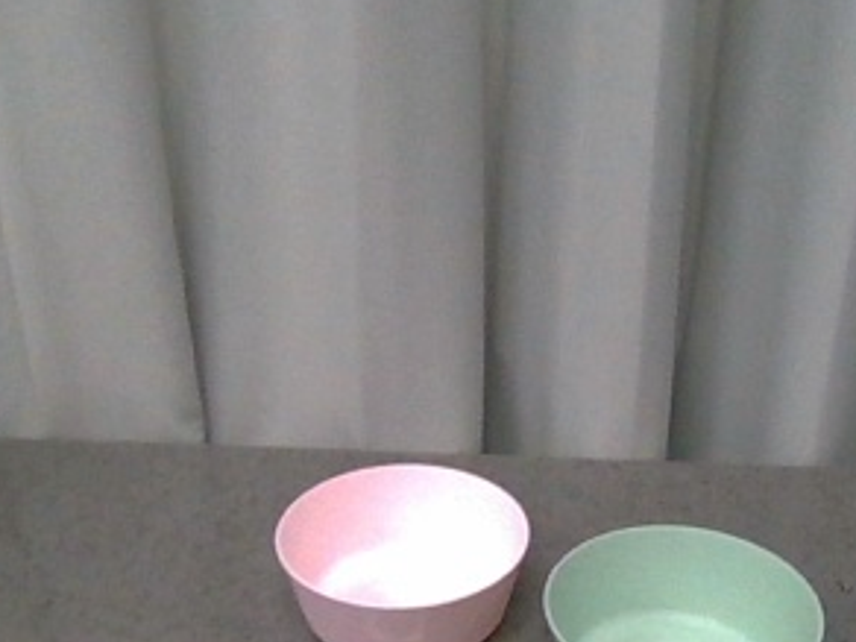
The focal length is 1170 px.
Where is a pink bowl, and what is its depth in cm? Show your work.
Position in the image: (400, 552)
Endpoints: (282, 565), (520, 565)
Size in the image = 520 − 282 = 238 px
Actual size ≈ 11.4 cm
Distance = focal length × actual size / size in the image = 1170 × 11.4 / 238 = 56.0 cm
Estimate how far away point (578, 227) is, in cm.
64.6
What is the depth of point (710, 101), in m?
0.632
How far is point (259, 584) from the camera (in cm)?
59.3
